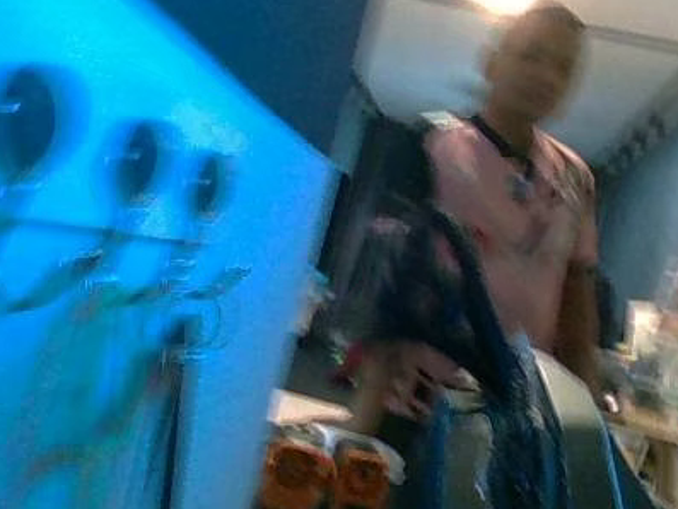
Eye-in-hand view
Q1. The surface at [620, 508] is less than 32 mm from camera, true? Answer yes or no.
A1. no

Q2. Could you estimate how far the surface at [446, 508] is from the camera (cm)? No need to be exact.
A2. 8 cm

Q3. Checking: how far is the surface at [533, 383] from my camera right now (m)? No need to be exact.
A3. 0.10 m

